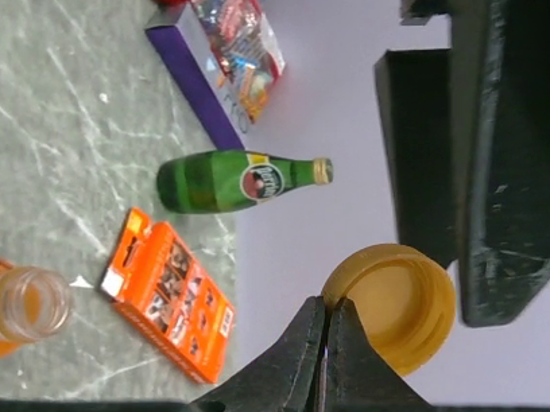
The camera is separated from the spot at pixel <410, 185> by 6.8 inches.
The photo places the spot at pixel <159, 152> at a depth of 23.9 inches.
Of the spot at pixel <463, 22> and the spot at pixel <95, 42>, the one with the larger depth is the spot at pixel <95, 42>.
